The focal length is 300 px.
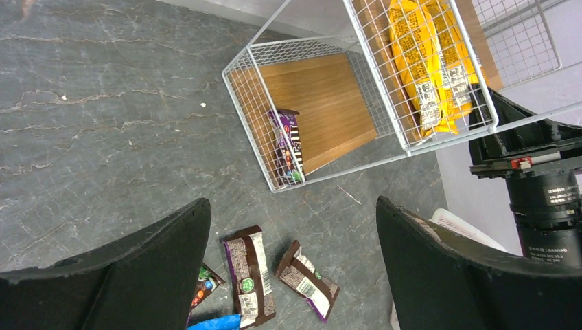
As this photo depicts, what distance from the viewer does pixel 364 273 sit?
552mm

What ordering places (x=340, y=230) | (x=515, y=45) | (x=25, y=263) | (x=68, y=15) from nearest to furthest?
(x=25, y=263) < (x=68, y=15) < (x=340, y=230) < (x=515, y=45)

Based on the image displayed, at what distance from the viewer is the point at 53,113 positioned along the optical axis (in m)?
0.313

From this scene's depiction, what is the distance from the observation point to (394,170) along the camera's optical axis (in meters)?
0.670

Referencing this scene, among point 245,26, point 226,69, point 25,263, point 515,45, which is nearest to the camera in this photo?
point 25,263

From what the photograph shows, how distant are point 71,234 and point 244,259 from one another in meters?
0.193

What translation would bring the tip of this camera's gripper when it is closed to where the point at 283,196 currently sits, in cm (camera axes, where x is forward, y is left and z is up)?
(32.4, 1.8, -2.9)

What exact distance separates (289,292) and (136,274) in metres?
0.403

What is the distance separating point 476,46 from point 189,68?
15.99 inches

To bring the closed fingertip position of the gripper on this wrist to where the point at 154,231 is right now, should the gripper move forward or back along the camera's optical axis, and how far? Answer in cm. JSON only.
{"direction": "back", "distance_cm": 5.1}

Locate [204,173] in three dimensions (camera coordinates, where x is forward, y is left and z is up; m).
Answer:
(0.402, 0.123, -0.010)

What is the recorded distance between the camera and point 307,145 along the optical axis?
1.670ft

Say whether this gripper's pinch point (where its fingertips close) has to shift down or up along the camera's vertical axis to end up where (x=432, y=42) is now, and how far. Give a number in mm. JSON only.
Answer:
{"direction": "up", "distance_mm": 132}

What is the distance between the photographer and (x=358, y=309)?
0.525 metres

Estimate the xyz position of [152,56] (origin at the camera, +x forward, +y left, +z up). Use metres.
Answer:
(0.389, 0.190, 0.144)

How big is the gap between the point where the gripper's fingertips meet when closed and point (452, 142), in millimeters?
170

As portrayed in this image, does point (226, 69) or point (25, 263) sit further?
point (226, 69)

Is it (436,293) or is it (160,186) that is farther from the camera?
(160,186)

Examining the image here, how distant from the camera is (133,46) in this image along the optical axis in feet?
1.236

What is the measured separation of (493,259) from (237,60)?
410 millimetres

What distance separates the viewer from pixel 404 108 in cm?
26.9

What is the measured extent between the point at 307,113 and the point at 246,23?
7.14 inches

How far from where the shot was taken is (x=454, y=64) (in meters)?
0.303

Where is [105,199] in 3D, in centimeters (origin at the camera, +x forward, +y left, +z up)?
(32.7, 21.2, -3.7)

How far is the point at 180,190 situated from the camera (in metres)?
0.379

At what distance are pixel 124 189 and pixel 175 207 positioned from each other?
0.200 feet

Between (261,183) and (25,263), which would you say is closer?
(25,263)
